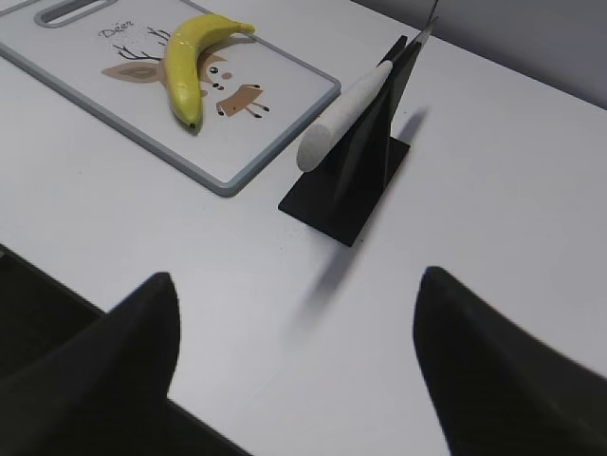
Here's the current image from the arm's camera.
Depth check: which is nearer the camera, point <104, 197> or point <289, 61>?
Point <104, 197>.

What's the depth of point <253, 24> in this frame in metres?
0.606 metres.

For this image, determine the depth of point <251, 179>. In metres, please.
0.452 metres.

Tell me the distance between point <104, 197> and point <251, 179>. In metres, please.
0.132 metres.

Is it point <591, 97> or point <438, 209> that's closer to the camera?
Point <438, 209>.

